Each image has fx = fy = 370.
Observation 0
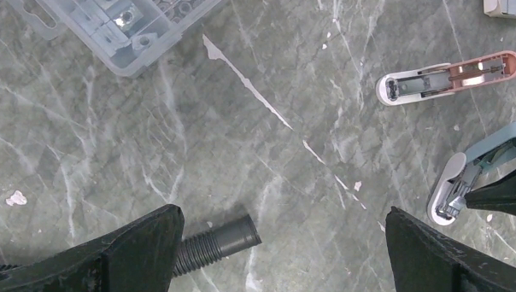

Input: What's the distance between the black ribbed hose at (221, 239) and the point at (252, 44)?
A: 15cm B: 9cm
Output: A
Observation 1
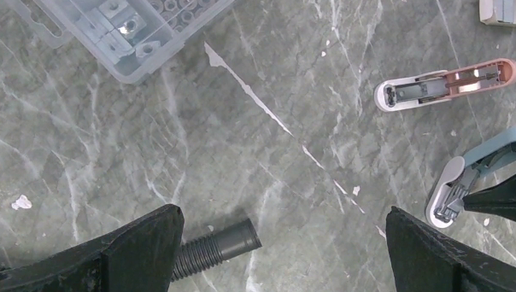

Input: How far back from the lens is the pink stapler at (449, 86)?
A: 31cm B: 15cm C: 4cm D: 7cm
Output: A
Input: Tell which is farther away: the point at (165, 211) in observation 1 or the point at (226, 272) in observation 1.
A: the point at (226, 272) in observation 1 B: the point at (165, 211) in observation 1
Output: A
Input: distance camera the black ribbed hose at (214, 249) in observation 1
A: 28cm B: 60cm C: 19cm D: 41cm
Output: A
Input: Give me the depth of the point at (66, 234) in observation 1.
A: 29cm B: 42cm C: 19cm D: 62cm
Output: A
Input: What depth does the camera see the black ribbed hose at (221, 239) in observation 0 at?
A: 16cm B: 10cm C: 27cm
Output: C
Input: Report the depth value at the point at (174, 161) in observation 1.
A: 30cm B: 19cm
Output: A
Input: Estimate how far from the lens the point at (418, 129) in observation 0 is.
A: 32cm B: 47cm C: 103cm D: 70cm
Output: A
